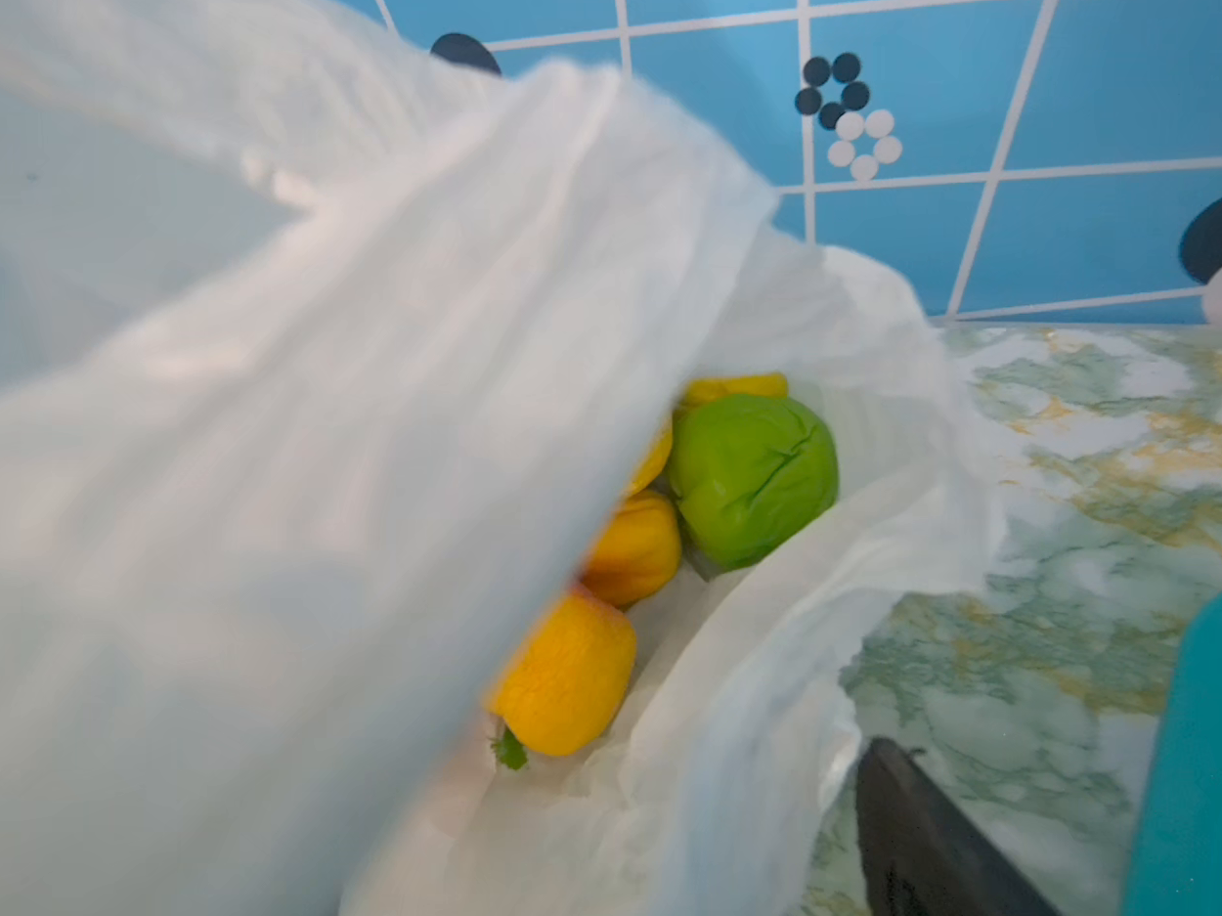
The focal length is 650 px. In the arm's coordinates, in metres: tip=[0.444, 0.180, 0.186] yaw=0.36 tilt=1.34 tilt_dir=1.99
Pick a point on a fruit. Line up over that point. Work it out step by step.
Fruit: at (562, 688)
Where the gripper would land: below the image
Gap right in the image ≈ -0.042 m
Gap up in the image ≈ 0.077 m
Image right, in the arm's axes = (cos(yaw), sin(yaw)) = (cos(0.36), sin(0.36)) = (0.936, 0.352)
Image up, in the arm's axes = (-sin(yaw), cos(yaw)) = (-0.352, 0.936)
Move = gap right × image right + gap up × image up = -0.042 × (0.936, 0.352) + 0.077 × (-0.352, 0.936) = (-0.066, 0.057) m
New position = tip + move = (0.444, 0.180) + (-0.066, 0.057) = (0.378, 0.237) m
Distance to move = √((-0.066)² + 0.057²) = 0.087 m
Lined up before moving (within 0.02 m)? 0.087 ≥ 0.02, so no
